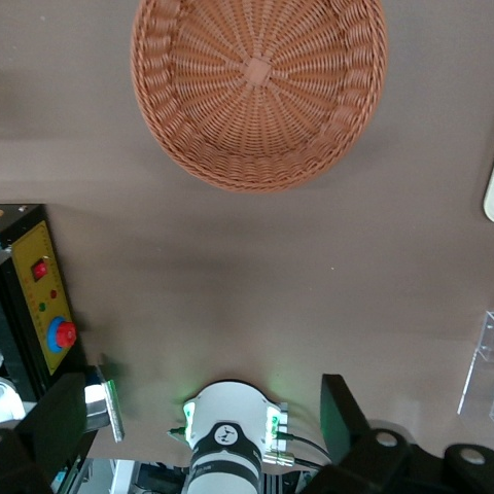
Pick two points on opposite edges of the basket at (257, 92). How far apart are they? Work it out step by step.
True size ≈ 28.9 cm
Edge pixels: (137, 96), (379, 96)
Size in the image = 379 − 137 = 242 px
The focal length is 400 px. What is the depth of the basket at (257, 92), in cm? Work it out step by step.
Distance = focal length × true size ÷ size in the image = 400 × 28.9 ÷ 242 = 47.8 cm
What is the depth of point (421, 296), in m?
0.635
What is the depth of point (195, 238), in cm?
62.3
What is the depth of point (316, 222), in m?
0.595
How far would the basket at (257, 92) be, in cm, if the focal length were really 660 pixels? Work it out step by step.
Distance = focal length × true size ÷ size in the image = 660 × 28.9 ÷ 242 = 78.8 cm
